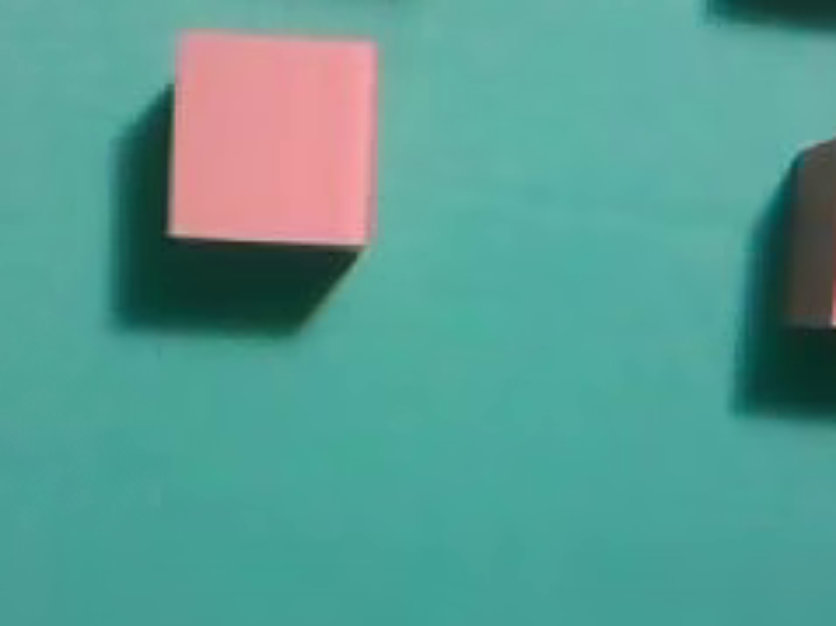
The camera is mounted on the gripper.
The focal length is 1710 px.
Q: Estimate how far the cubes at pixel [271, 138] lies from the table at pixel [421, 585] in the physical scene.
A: 8.0 cm
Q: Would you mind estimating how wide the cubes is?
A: 3.0 cm
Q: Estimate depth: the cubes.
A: 25.2 cm
